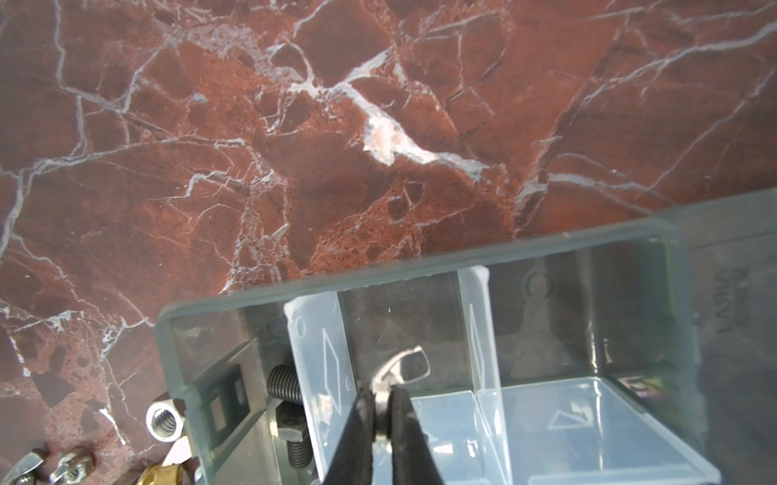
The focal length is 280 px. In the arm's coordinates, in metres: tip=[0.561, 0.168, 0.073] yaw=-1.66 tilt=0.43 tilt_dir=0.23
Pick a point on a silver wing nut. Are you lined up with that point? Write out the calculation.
Silver wing nut: at (404, 364)
Where the gripper would land: (390, 334)
Error right in the image ≈ 0.007 m
Error up in the image ≈ -0.015 m
Image right, in the arm's axes = (cos(yaw), sin(yaw)) = (cos(-1.66), sin(-1.66)) = (-0.089, -0.996)
Image up, in the arm's axes = (-sin(yaw), cos(yaw)) = (0.996, -0.089)
Move = error right · image right + error up · image up = 0.007 · (-0.089, -0.996) + (-0.015) · (0.996, -0.089) = (-0.016, -0.006) m
Goal = tip + move = (0.561, 0.168) + (-0.016, -0.006) = (0.545, 0.162) m
Length of the move = √((-0.016)² + (-0.006)²) = 0.017 m
Lined up (within 0.02 m)? 0.017 < 0.02, so yes
